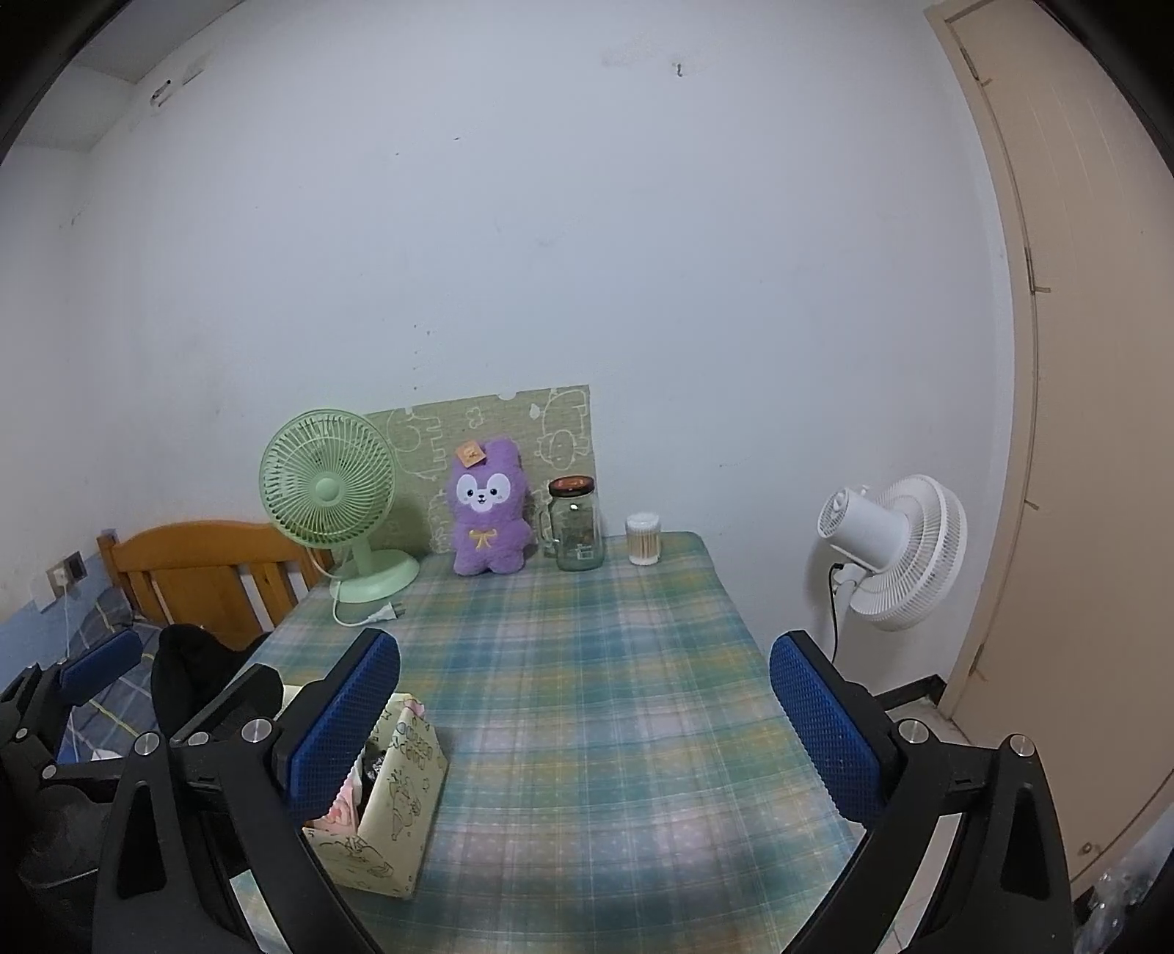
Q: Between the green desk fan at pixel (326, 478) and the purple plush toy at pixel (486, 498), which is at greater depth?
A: purple plush toy
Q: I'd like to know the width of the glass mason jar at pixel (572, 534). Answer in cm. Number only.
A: 8.1
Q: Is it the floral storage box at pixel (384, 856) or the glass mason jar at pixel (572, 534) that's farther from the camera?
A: glass mason jar
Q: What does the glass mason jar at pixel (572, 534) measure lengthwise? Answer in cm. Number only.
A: 15.1
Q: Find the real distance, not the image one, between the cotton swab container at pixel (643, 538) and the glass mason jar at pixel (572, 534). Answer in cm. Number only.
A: 11.1
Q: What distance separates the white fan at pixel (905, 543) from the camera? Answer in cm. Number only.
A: 62.4
